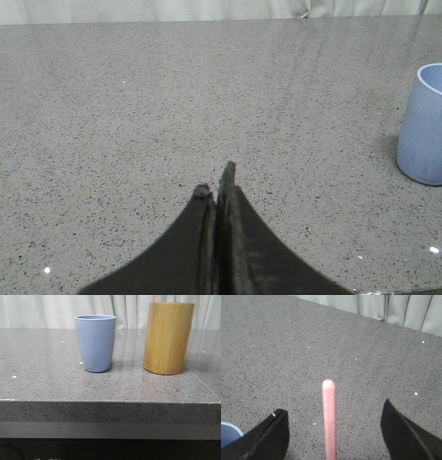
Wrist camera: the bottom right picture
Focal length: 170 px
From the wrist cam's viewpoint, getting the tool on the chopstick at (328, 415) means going up.
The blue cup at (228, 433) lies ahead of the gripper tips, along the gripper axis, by 0.058 metres.
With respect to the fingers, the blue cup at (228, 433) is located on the left.
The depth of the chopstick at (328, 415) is 0.104 metres.
